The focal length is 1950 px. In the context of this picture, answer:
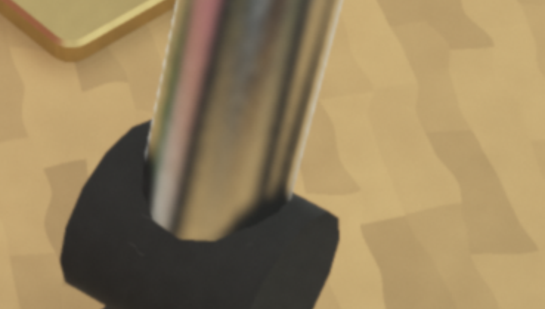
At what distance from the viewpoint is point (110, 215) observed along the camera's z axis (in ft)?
1.921

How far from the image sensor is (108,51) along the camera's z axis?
0.801m

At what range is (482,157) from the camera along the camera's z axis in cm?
77.7

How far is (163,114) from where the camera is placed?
566mm

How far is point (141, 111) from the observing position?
0.778 meters
